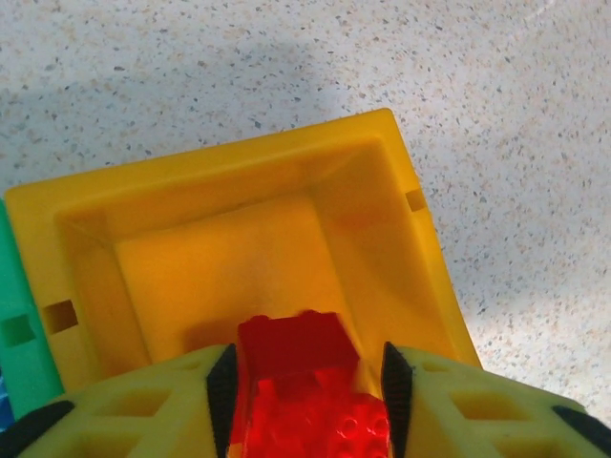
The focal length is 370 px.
Seen from the camera, the blurred red lego at column 291, row 348 lies at a depth of 0.12m.
The approach-axis offset between the TCP and the orange container at column 240, row 259 is 0.09m.
To center on the orange container at column 240, row 259, the arm must translate left.
